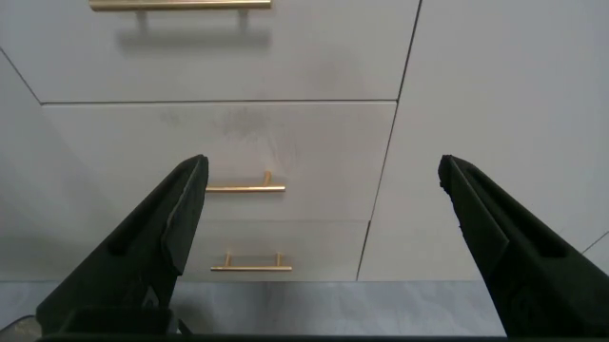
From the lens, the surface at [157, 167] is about 43 cm away.
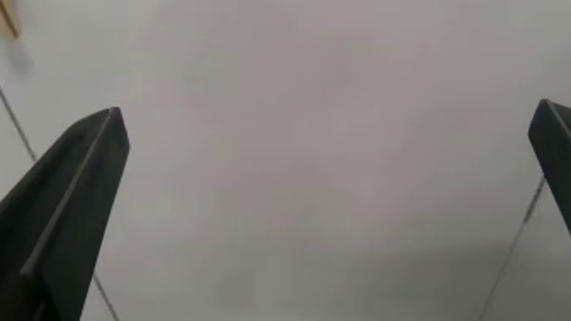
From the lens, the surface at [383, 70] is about 35 cm away.
